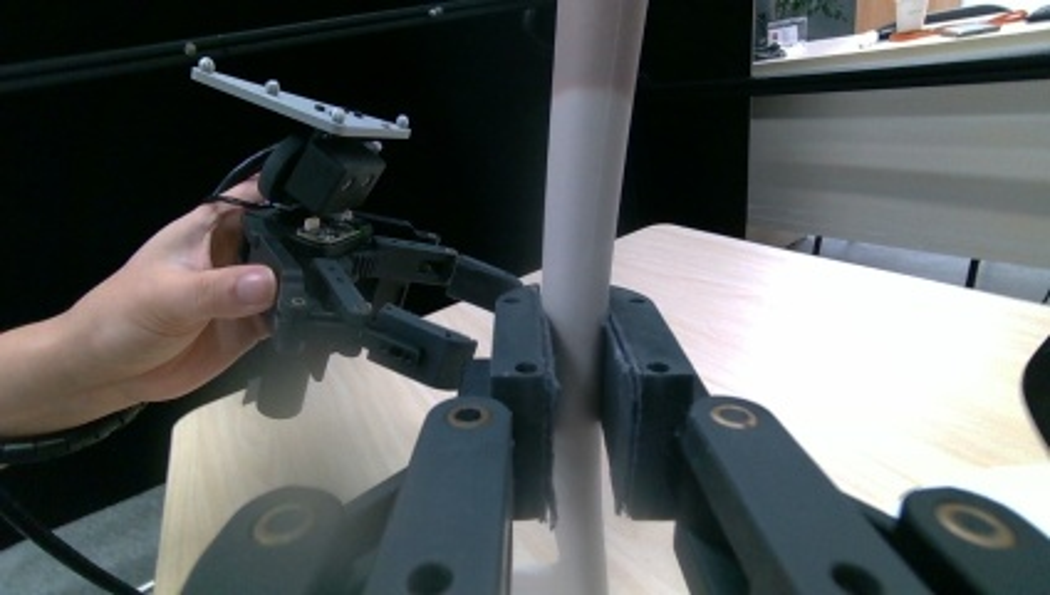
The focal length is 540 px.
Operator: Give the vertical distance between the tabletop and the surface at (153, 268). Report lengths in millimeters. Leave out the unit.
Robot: 179
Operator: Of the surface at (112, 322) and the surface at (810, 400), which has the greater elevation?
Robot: surface at (112, 322)
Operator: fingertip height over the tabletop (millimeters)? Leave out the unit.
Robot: 177
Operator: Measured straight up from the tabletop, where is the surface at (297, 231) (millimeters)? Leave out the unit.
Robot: 181
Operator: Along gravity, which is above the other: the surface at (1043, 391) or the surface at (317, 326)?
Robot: surface at (317, 326)
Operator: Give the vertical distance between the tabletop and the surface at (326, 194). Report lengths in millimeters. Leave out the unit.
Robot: 193
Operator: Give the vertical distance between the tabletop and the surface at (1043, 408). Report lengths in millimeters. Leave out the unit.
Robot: 103
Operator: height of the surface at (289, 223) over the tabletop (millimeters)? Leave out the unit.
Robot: 184
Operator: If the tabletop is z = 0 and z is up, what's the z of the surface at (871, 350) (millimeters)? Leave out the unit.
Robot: 0
